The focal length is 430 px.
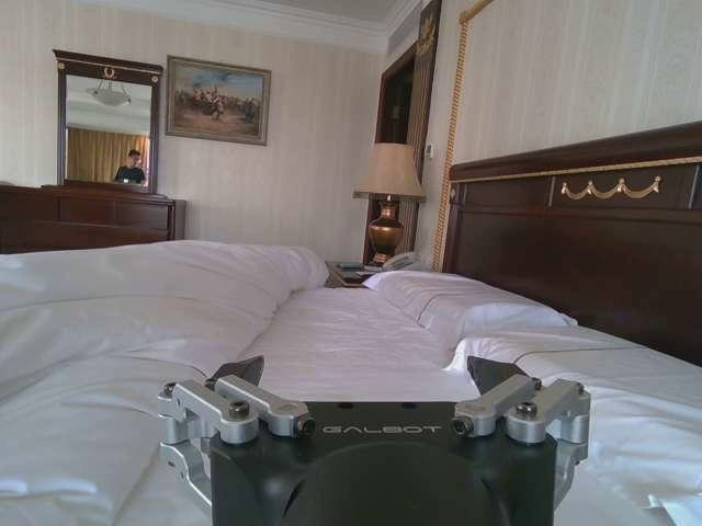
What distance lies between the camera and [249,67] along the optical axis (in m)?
3.426

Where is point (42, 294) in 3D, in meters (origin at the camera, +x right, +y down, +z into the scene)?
(-0.369, 0.035, 0.517)

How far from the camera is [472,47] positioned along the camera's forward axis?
6.914 feet

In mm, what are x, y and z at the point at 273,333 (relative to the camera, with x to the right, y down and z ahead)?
(-197, 186, 1176)

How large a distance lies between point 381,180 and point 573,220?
1259 millimetres

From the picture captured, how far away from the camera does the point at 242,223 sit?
3599mm

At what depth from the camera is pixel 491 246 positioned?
1.756 m

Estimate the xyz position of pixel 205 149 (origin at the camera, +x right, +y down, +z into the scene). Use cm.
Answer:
(-112.8, -93.9, 345.3)

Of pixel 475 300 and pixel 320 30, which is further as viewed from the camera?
pixel 320 30

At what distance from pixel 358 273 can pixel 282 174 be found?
1706 millimetres

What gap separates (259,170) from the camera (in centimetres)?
356.4

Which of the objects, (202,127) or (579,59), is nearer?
(579,59)

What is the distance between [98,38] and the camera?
3.178 m

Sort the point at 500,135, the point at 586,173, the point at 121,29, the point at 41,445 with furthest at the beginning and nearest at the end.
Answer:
the point at 121,29 → the point at 500,135 → the point at 586,173 → the point at 41,445

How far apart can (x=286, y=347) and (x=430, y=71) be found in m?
2.141

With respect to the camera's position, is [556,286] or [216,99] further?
[216,99]

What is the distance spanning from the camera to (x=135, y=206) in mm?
2974

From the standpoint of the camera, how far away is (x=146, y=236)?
9.950 ft

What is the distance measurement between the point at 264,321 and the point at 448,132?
167.2cm

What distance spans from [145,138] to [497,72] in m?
2.641

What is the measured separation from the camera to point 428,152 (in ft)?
8.393

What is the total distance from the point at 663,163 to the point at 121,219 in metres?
3.026

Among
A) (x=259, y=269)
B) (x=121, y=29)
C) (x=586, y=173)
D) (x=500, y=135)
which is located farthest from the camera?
(x=121, y=29)
